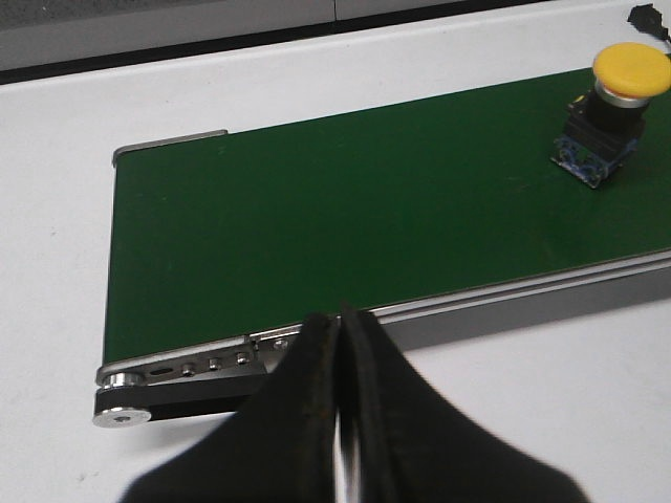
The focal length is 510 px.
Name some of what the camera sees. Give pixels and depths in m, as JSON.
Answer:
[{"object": "yellow button", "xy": [613, 100], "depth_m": 0.265}, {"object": "belt", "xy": [346, 210], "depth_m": 0.315}]

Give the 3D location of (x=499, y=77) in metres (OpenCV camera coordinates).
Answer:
(0.149, -0.138, 0.471)

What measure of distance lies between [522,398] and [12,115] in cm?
49.1

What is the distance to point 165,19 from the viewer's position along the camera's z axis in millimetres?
487

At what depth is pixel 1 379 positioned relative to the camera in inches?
13.32

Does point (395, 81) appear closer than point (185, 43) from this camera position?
Yes

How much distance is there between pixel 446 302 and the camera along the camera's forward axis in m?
0.283

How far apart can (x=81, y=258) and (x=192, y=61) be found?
0.230 metres

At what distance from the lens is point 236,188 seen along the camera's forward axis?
330 millimetres

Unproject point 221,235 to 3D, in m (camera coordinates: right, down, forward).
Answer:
(-0.069, 0.004, 0.310)

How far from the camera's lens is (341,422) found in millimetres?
90

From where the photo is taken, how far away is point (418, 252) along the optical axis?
0.295 m

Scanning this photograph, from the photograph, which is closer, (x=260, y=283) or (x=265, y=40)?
(x=260, y=283)

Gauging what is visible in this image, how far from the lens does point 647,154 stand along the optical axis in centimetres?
32.2

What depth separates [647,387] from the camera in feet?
1.022

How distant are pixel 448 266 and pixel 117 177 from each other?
22.0cm

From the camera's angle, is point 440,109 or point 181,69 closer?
point 440,109

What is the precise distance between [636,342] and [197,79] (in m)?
0.423
